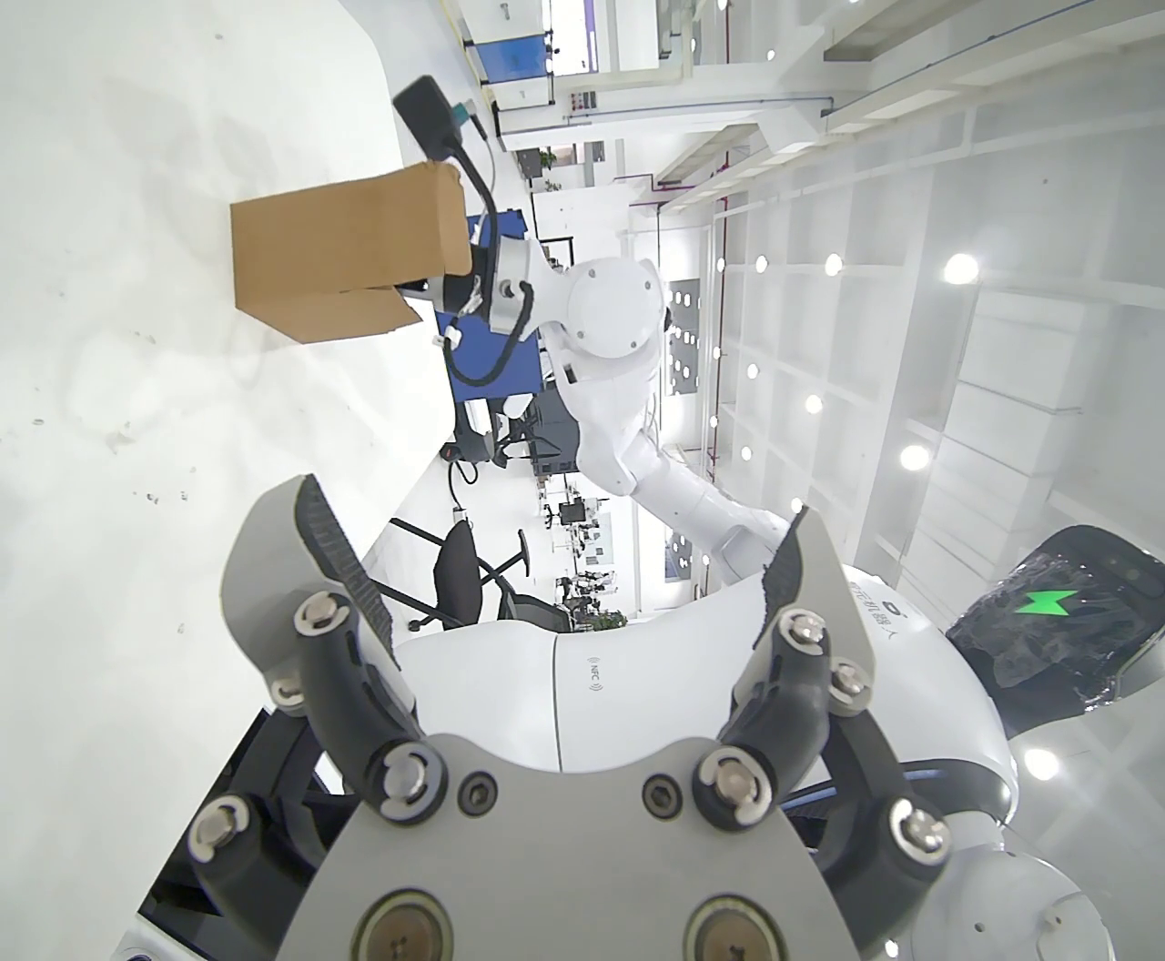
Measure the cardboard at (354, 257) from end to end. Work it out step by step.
Actual span ≈ 17.1 cm
Edges: (235, 283), (467, 234)
Span in pixels = √((467 − 235)² + (283 − 234)²) = 237 px
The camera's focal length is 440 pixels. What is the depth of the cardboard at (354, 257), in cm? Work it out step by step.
Depth = focal length × actual span ÷ span in pixels = 440 × 17.1 ÷ 237 = 31.7 cm
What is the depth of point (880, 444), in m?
4.13
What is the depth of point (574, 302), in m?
0.34
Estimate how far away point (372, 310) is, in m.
0.33
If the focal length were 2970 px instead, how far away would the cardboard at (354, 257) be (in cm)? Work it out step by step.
Depth = focal length × actual span ÷ span in pixels = 2970 × 17.1 ÷ 237 = 214.3 cm
